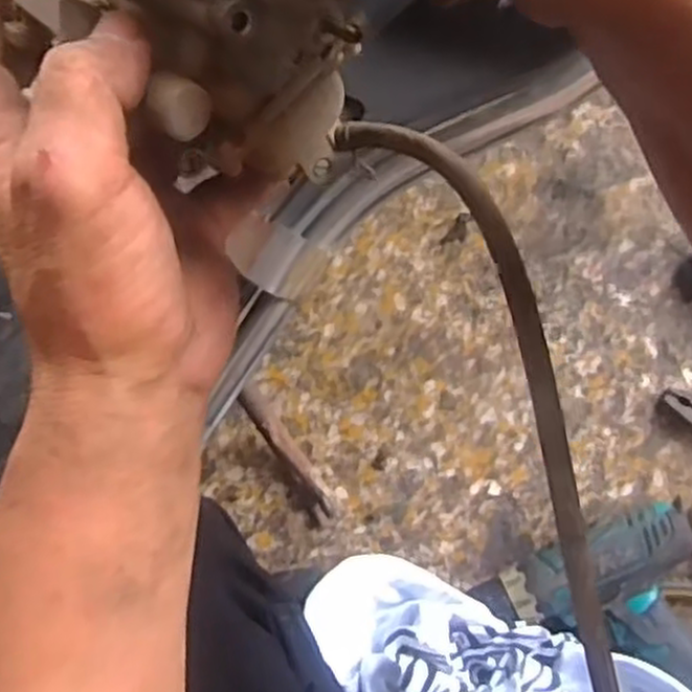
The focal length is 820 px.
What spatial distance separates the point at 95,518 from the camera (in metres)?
0.236

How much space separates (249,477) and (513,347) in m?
0.242

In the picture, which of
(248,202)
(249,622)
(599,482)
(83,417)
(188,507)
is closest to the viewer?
(83,417)

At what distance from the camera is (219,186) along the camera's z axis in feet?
0.999

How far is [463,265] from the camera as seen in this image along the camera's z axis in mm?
682

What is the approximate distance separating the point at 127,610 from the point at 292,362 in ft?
1.453

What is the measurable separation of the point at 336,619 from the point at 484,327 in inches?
10.54

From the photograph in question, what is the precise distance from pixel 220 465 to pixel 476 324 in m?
0.243

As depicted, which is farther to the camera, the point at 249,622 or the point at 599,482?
the point at 599,482

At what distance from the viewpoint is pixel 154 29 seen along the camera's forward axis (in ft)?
0.792

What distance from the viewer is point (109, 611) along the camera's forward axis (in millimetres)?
244

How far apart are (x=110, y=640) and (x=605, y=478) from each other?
50.8cm

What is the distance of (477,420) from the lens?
67.7 centimetres

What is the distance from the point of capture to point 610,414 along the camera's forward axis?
2.208ft

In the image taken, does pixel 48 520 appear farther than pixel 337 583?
No

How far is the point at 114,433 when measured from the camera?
0.762ft

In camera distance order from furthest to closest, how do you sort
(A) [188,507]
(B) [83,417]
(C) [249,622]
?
(C) [249,622] > (A) [188,507] > (B) [83,417]

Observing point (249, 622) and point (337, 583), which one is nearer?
point (249, 622)

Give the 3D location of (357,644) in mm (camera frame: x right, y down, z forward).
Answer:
(9, 239, 652)

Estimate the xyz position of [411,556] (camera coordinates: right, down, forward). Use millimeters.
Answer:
(53, 171, 665)

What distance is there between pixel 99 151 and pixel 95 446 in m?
0.081

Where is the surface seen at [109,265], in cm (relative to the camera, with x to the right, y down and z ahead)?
(-6.2, -2.1, 21.3)

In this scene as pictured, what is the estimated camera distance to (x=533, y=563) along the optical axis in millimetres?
626
